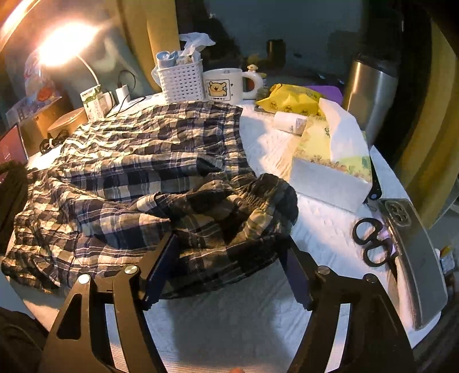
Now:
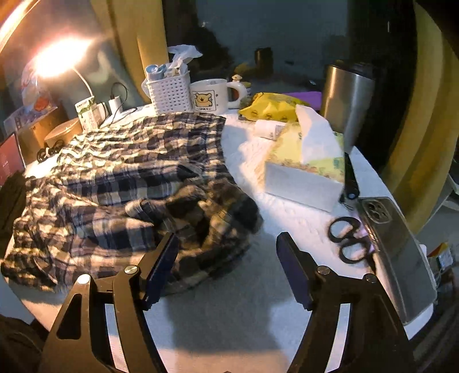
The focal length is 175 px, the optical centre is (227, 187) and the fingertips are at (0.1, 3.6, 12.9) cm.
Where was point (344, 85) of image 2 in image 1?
[368, 81]
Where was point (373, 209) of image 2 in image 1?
[395, 211]
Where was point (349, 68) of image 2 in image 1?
[374, 65]
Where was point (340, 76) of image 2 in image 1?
[364, 72]
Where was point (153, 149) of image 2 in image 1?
[165, 139]
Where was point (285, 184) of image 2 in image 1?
[311, 182]
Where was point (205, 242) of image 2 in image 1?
[236, 238]
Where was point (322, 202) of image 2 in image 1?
[348, 202]
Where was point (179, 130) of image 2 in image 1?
[193, 120]
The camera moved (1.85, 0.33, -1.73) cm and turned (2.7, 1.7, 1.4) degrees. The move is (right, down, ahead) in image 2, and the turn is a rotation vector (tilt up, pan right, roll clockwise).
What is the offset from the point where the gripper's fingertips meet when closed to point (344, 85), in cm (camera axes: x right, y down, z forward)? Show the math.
Match in image 1: (368, 81)
Lens distortion: too large to triangulate
Depth ~ 17.4 cm
Right of the camera ~ 16.4 cm
Down from the camera ~ -14.4 cm
From the fingertips = (right, down, depth) - fingertips = (16.4, -14.4, 17.4) - (0.1, 3.6, 12.9) = (16.3, -18.0, 4.5) cm
Between the fingers? no
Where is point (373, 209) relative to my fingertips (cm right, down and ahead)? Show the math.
Match in image 1: (395, 211)
Lens distortion: too large to triangulate
Depth ~ 15.2 cm
Right of the camera ~ 17.2 cm
Down from the camera ~ 2.6 cm
From the fingertips = (right, down, depth) - fingertips = (17.2, 2.6, 15.2) - (0.1, 3.6, 12.9) = (17.1, -1.0, 2.3) cm
Between the fingers? no
